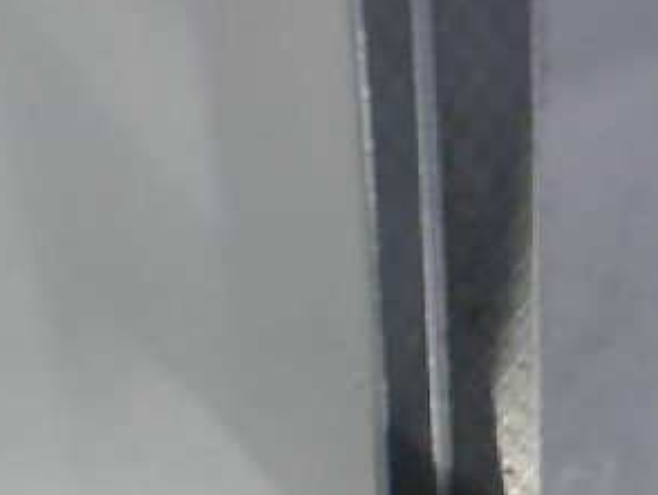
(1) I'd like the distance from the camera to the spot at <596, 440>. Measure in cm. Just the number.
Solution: 13.3
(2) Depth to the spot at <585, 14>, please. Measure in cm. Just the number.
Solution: 11.7
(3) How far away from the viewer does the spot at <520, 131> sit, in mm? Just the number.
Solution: 122
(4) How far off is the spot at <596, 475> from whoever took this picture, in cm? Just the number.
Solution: 13.5
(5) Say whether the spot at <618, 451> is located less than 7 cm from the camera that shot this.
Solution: nope
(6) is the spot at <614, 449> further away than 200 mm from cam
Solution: nope
